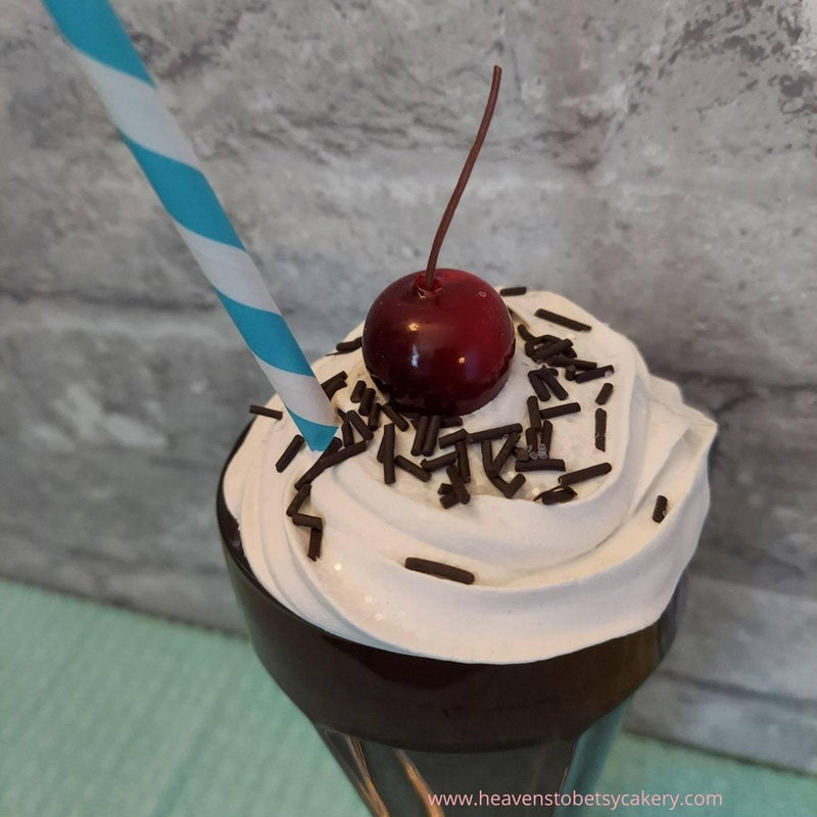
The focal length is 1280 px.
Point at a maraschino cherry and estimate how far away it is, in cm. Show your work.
Position in the image: (442, 326)
Edge pixels: (424, 412), (497, 65)
Size in pixels = √((497 − 424)² + (412 − 65)²) = 355 px
True size ≈ 5.9 cm
Depth = focal length × true size ÷ size in pixels = 1280 × 5.9 ÷ 355 = 21.3 cm
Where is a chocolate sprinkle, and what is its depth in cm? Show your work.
Position in the image: (439, 570)
Edge pixels: (405, 561), (474, 578)
Size in pixels = √((474 − 405)² + (578 − 561)²) = 71 px
True size ≈ 1.1 cm
Depth = focal length × true size ÷ size in pixels = 1280 × 1.1 ÷ 71 = 19.8 cm
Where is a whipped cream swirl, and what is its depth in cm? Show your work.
Position in the image: (490, 533)
Edge pixels: (249, 562), (707, 480)
Size in pixels = √((707 − 249)² + (562 − 480)²) = 465 px
True size ≈ 7.5 cm
Depth = focal length × true size ÷ size in pixels = 1280 × 7.5 ÷ 465 = 20.6 cm
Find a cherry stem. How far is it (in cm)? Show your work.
Position in the image: (464, 178)
Edge pixels: (427, 288), (500, 69)
Size in pixels = √((500 − 427)² + (288 − 69)²) = 231 px
True size ≈ 3.8 cm
Depth = focal length × true size ÷ size in pixels = 1280 × 3.8 ÷ 231 = 21.1 cm
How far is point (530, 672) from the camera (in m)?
0.200
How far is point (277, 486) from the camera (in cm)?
22.1
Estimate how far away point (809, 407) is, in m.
0.258
